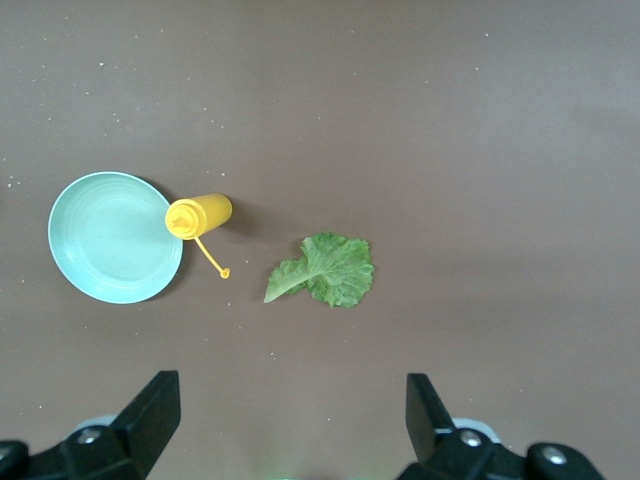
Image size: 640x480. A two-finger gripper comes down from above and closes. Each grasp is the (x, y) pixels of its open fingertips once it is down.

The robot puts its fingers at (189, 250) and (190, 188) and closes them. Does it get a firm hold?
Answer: Yes

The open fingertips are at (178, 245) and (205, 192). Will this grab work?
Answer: Yes

